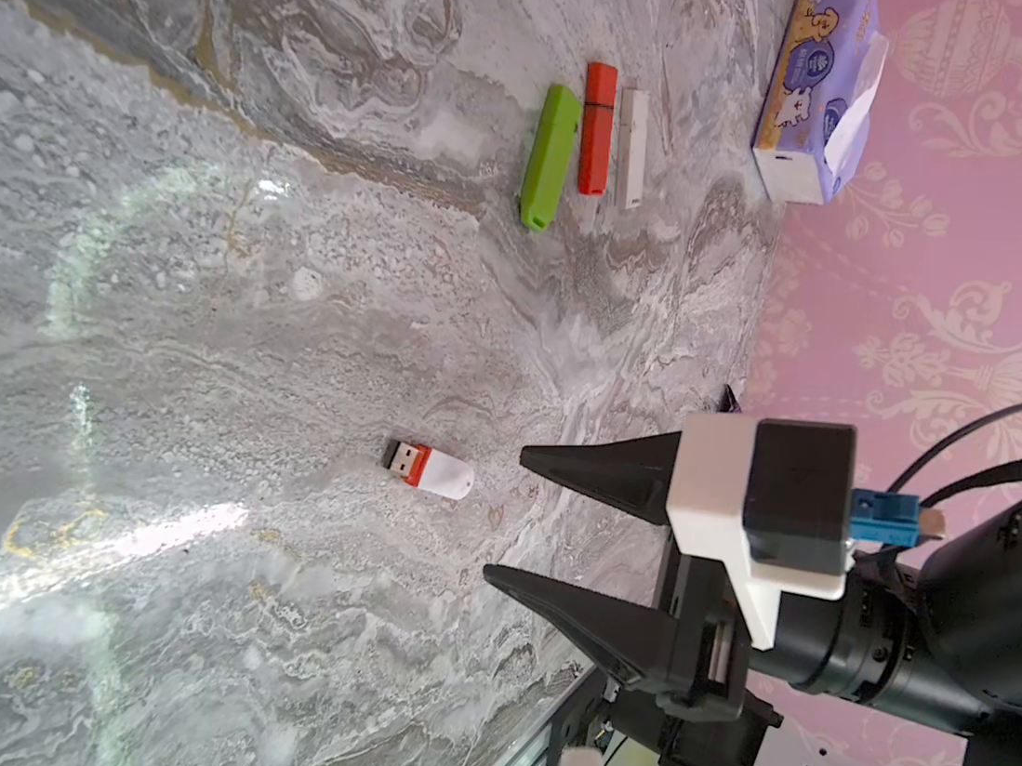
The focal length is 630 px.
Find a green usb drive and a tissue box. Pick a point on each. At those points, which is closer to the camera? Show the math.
Green usb drive: pixel (557, 134), depth ≈ 28.2 cm
Tissue box: pixel (811, 134), depth ≈ 48.7 cm
Comparison: 28.2 < 48.7
Closer: green usb drive
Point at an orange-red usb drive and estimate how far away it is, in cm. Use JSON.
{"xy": [601, 80], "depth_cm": 30.0}
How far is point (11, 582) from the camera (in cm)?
15.7
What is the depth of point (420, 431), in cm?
27.1
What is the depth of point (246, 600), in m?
0.22
